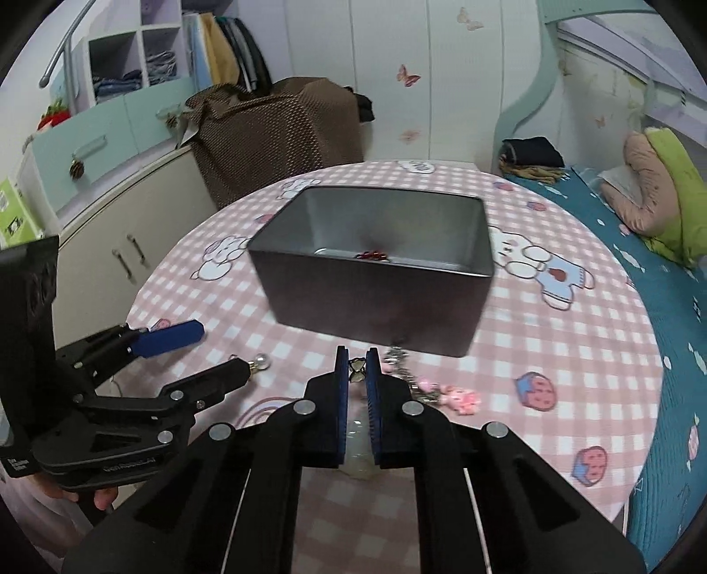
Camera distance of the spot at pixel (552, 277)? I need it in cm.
Approximately 20.5cm.
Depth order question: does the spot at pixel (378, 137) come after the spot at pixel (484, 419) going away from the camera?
Yes.
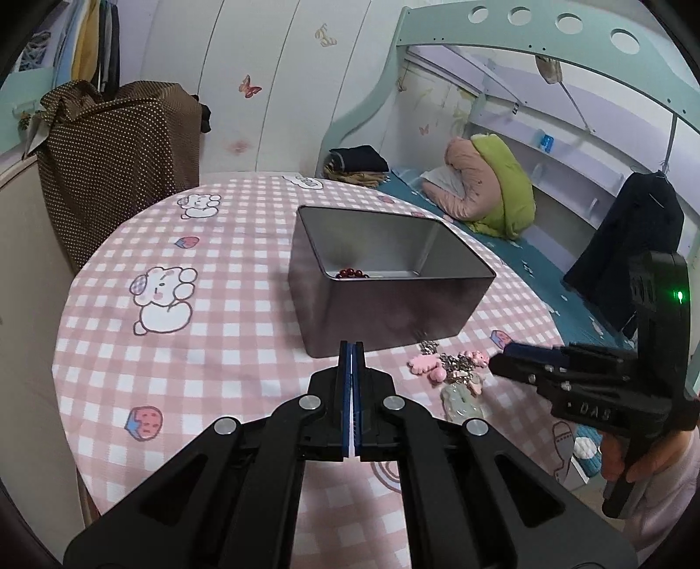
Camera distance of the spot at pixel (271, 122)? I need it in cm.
Approximately 125.4cm.
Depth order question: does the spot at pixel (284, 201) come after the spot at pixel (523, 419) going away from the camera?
Yes.
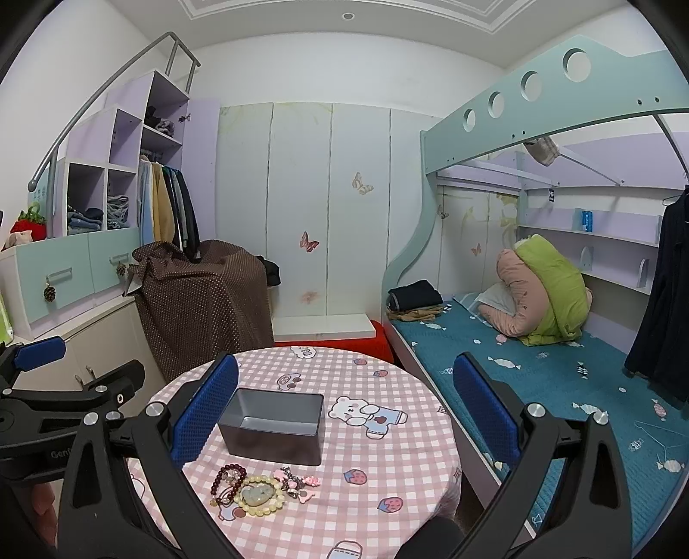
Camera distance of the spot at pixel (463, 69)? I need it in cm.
Approximately 150.4cm.
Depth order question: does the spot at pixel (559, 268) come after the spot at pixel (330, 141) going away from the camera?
No.
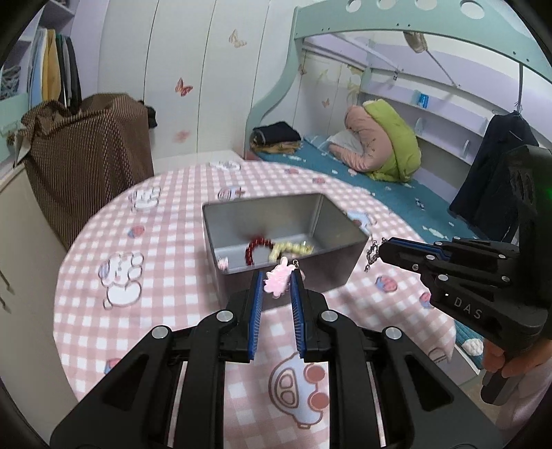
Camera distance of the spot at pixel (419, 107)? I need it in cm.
Approximately 120.9cm.
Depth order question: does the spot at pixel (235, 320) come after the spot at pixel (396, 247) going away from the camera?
No.
